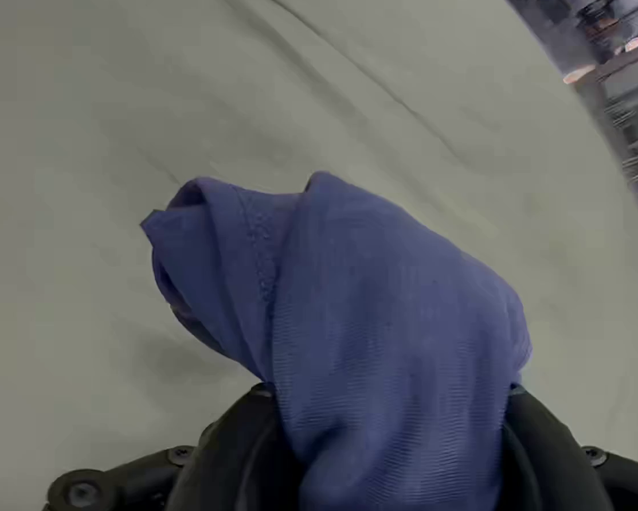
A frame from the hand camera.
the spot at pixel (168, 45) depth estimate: 0.220 metres
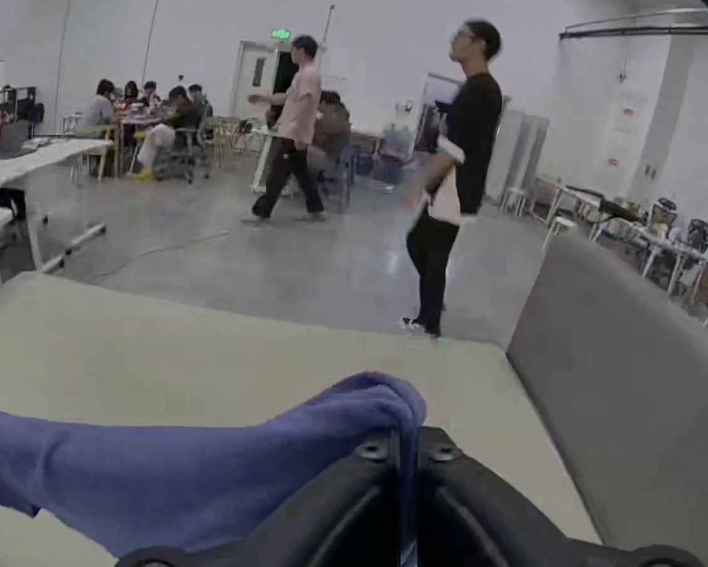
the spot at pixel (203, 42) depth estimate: 5.262 metres
